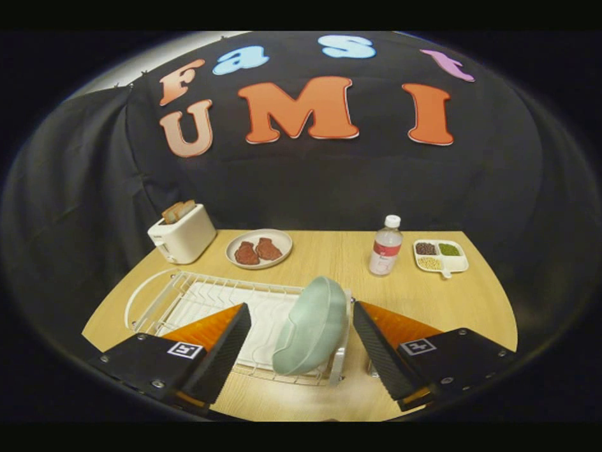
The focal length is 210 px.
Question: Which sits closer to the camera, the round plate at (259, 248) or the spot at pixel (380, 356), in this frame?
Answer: the spot at pixel (380, 356)

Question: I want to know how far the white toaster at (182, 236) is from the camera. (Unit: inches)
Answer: 21.3 in

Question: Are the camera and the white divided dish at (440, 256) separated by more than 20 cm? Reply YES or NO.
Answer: YES

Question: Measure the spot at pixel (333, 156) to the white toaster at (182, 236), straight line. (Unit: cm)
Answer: 53.8 cm

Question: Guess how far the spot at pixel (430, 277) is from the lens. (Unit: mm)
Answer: 451 mm

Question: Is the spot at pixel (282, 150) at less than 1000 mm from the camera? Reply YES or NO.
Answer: YES

